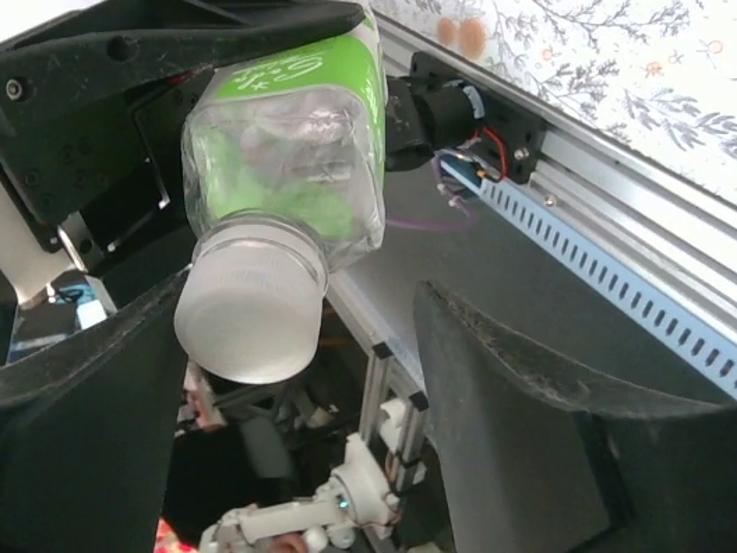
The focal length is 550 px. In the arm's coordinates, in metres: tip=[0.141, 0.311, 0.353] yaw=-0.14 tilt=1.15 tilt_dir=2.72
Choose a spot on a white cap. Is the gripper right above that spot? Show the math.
White cap: at (249, 320)
Where the gripper would land: (329, 278)
Offset right in the picture ≈ 0.022 m (measured parallel to the ground, though from here the point appears left of the landing spot)
Offset up in the picture ≈ 0.017 m (measured parallel to the ground, though from here the point appears below the landing spot)
Picture right, in the arm's axes = (cos(yaw), sin(yaw)) = (cos(-0.14), sin(-0.14)) = (0.990, -0.140)
Picture up, in the arm's axes = (-sin(yaw), cos(yaw)) = (0.140, 0.990)
Move = offset right × picture right + offset up × picture up = 0.022 × (0.990, -0.140) + 0.017 × (0.140, 0.990) = (0.024, 0.014) m
Goal = tip + move = (0.141, 0.311) + (0.024, 0.014) = (0.165, 0.325) m
Distance to move = √(0.024² + 0.014²) = 0.028 m
Lined up (within 0.02 m)? 0.028 ≥ 0.02, so no
